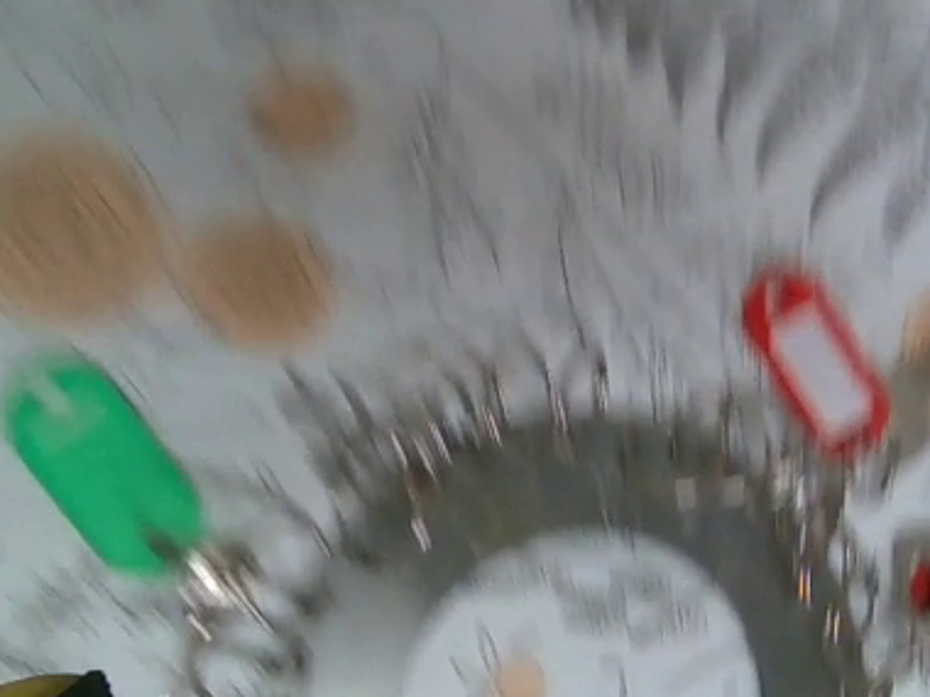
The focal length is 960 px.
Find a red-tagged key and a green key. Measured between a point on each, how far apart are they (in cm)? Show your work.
Red-tagged key: pixel (816, 360), depth ≈ 23.6 cm
Green key: pixel (86, 446), depth ≈ 19.1 cm
Difference in the image plane ≈ 15.9 cm
Depth difference = 23.6 - 19.1 = 4.5 cm
Distance = sqrt(difference in the image plane^2 + depth difference^2) = sqrt(15.9^2 + 4.5^2) = 16.5 cm
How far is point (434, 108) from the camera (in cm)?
21.5
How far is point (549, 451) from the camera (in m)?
0.22
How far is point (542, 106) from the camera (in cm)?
22.2
